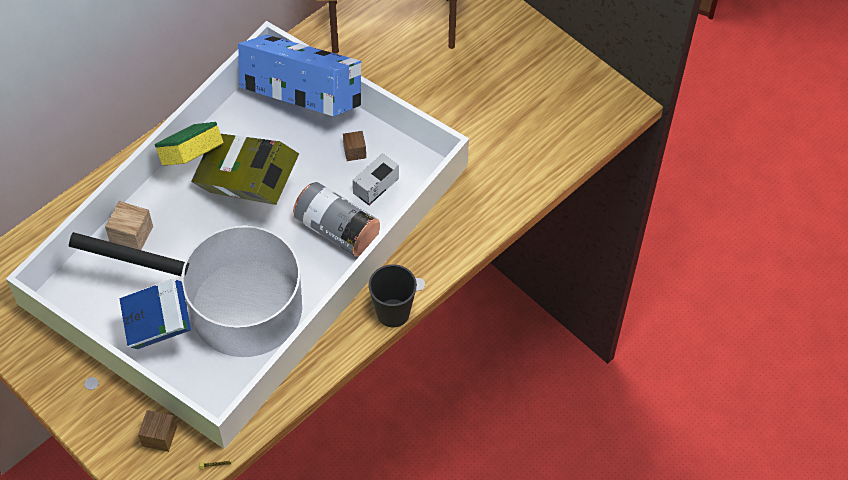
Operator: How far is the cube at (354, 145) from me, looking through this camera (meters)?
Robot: 2.37 meters
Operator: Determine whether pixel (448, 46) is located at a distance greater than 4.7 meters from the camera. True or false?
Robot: false
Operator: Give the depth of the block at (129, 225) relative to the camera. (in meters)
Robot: 2.27 meters
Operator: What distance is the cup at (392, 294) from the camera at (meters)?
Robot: 2.25 meters
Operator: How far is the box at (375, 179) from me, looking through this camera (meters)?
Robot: 2.33 meters
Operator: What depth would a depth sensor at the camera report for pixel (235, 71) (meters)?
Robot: 2.43 meters
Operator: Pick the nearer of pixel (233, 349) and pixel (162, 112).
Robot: pixel (233, 349)
